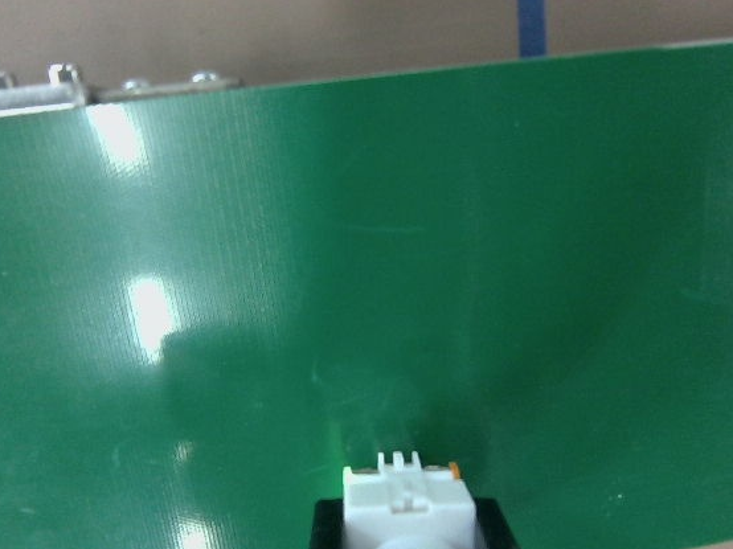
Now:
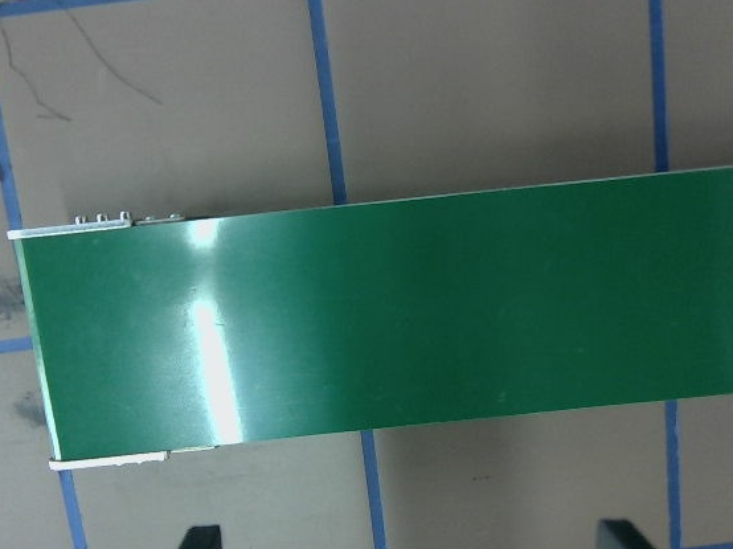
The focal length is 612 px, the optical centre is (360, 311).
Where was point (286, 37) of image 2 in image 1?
out of view
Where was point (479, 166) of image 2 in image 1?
out of view
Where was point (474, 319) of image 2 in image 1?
out of view
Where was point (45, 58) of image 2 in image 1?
out of view
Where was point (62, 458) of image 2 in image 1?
out of view
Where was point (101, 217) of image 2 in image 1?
out of view
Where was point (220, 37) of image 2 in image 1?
out of view
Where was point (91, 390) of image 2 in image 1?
[15, 535]
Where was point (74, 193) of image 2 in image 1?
out of view
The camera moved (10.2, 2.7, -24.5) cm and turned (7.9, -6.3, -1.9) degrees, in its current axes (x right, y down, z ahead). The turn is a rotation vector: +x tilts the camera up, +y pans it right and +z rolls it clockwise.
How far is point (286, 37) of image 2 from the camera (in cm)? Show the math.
In image 1: out of view, so can't triangulate
Depth by eye ~ 44.3 cm
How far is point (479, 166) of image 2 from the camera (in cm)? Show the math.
In image 1: out of view, so can't triangulate
Depth by eye ~ 45.8 cm
